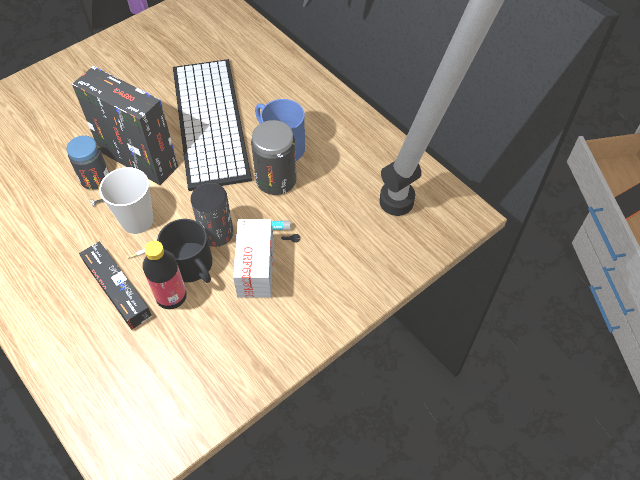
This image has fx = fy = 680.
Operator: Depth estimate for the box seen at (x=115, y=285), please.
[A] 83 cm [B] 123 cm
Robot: [B] 123 cm
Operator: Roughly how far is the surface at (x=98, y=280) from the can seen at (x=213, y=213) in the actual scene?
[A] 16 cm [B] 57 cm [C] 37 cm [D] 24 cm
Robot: [D] 24 cm
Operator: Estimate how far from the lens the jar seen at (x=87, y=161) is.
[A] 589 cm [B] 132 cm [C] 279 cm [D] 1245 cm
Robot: [B] 132 cm
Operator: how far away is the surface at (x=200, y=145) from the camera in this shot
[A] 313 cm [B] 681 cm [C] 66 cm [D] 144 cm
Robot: [D] 144 cm
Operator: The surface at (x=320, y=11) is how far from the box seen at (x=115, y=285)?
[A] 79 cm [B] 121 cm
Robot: [A] 79 cm
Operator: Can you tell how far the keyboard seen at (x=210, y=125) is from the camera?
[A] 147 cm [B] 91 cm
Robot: [A] 147 cm
